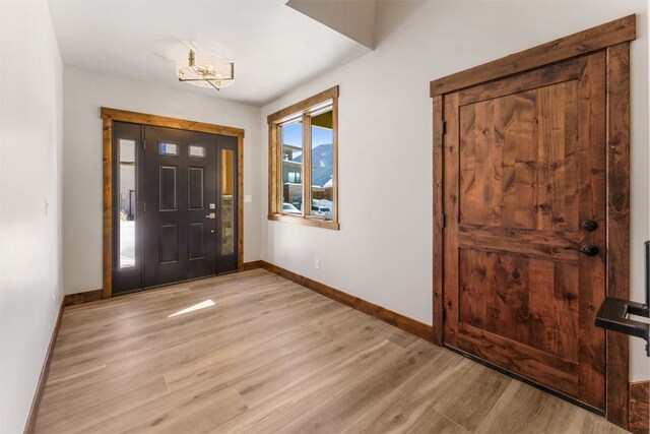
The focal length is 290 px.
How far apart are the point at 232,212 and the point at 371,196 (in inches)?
102

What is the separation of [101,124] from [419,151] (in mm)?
3695

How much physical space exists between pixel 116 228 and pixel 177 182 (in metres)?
0.93

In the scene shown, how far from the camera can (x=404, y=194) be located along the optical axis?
270 cm

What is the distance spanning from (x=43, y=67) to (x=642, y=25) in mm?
3690

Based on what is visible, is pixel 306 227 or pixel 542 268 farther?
pixel 306 227

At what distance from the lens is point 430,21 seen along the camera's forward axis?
8.14ft

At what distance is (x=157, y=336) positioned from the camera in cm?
260

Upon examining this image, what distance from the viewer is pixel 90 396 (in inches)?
72.1

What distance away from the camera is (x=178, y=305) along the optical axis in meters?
3.35

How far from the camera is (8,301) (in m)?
1.21

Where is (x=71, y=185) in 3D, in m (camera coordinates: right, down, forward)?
(-2.89, -0.36, 3.33)

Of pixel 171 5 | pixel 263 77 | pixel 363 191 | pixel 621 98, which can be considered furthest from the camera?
pixel 263 77

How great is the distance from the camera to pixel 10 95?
49.8 inches

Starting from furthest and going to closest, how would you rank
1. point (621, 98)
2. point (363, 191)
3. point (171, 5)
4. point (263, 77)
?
point (263, 77) > point (363, 191) > point (171, 5) > point (621, 98)

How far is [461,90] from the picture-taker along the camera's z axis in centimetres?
227

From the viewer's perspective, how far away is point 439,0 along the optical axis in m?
2.42

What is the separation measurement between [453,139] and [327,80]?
190 centimetres

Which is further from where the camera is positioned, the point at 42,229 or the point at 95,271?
the point at 95,271

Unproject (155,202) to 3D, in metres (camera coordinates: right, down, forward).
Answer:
(-2.28, -0.19, 3.94)

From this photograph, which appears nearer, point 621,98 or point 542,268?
point 621,98

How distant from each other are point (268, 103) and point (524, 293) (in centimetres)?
422

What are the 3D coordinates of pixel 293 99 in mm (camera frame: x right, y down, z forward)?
(-454, -1673, 4152)
